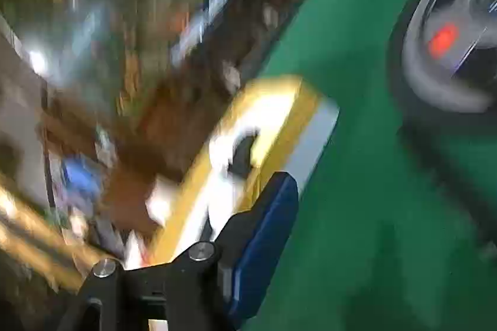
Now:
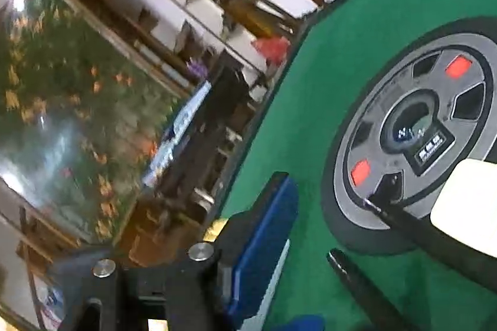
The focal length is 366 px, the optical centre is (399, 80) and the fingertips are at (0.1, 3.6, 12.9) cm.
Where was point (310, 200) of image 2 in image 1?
[371, 73]
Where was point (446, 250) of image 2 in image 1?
out of view
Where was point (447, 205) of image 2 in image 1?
out of view
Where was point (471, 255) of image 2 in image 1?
out of view
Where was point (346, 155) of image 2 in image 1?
[422, 23]
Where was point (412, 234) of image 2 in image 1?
out of view
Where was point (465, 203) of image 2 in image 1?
out of view
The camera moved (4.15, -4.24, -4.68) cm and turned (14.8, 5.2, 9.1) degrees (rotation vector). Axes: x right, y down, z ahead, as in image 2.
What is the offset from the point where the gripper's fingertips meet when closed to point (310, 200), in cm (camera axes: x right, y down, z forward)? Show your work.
Match in image 1: (371, 73)
Lens distortion: too large to triangulate
Depth ≈ 33.9 cm
Right of the camera ≈ -8.8 cm
Down from the camera ≈ 11.9 cm
Offset = (right, down, depth) - fingertips = (-8.8, 11.9, 33.9) - (0.1, 3.6, 12.9) = (-8.9, 8.3, 21.0) cm
Between the fingers? no
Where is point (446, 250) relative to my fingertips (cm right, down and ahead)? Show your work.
Match in image 1: out of view, so can't triangulate
Depth ≈ 18.2 cm
Right of the camera ≈ 2.5 cm
Down from the camera ≈ 9.3 cm
Offset = (right, down, depth) - fingertips = (2.5, 9.3, 18.2) - (0.1, 3.6, 12.9) = (2.4, 5.7, 5.3) cm
Between the fingers? no
